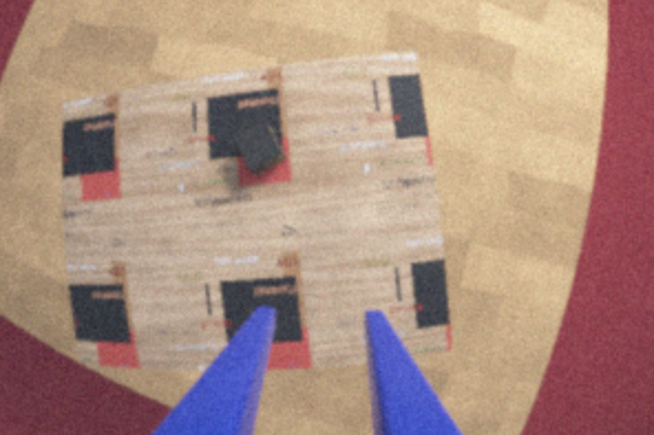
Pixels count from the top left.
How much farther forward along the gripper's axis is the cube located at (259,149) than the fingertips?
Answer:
about 30.3cm
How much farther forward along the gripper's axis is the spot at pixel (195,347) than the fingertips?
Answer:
about 26.6cm
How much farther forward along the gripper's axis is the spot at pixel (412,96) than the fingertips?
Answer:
about 36.0cm
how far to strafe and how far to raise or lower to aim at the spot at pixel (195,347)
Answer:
16.1cm to the left, then 21.9cm down
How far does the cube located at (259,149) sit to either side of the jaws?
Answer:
7.5cm to the left
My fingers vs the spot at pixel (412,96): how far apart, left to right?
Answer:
9.5cm to the right
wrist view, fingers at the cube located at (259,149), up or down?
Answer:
up
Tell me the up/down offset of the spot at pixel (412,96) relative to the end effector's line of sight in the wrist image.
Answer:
6.7cm up
